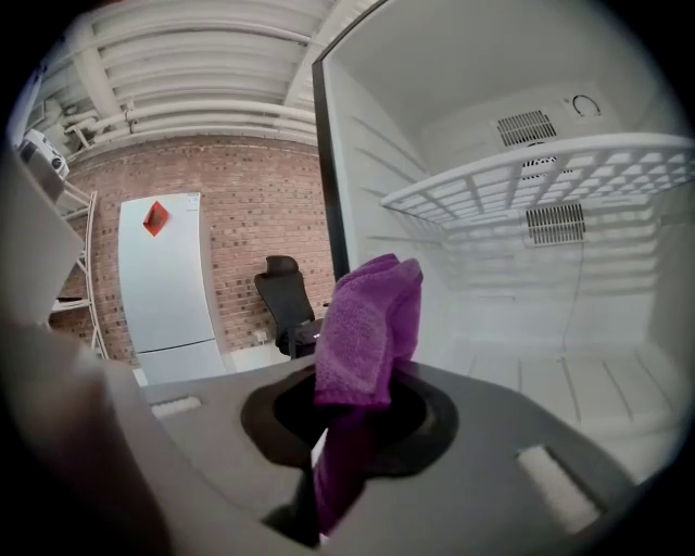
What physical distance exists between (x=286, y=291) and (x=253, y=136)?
5.557ft

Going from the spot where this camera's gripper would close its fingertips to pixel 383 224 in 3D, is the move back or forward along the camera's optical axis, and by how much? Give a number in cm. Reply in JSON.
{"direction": "forward", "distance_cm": 3.0}

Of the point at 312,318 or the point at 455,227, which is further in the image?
the point at 312,318

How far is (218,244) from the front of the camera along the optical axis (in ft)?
3.950

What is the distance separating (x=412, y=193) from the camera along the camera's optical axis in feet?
0.381

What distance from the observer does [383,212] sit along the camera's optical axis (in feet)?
0.450

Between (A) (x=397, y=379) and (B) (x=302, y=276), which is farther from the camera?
(B) (x=302, y=276)

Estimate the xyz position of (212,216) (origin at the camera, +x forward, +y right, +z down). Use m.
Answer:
(1.163, -1.218, -0.514)

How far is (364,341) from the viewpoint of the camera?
0.257ft

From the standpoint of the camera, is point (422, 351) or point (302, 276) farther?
point (302, 276)

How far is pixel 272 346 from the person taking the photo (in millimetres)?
1414

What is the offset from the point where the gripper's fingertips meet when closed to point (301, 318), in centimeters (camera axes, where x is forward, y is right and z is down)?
(124.8, -40.9, 32.6)

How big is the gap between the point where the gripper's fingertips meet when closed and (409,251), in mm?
119

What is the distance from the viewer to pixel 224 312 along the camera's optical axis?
122.2 cm

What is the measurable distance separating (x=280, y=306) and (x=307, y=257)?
2.043 ft

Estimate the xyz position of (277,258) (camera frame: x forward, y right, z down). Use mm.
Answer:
(1318, -610, -132)

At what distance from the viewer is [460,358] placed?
0.649 feet

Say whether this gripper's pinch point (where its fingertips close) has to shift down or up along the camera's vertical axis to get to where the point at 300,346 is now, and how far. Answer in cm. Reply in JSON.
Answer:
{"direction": "down", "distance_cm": 43.9}

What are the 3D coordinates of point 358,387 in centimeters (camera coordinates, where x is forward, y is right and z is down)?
(6.9, 0.4, 5.3)

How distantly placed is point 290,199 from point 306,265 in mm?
715

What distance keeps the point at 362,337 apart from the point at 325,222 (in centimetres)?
182.9

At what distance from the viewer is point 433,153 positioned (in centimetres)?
22.8

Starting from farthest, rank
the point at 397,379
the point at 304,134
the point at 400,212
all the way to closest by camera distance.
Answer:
1. the point at 304,134
2. the point at 400,212
3. the point at 397,379

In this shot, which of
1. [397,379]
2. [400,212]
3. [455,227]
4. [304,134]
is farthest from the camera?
[304,134]

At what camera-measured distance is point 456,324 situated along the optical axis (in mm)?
244

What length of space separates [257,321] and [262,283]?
0.461 meters

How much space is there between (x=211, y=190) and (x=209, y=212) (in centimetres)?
21.5
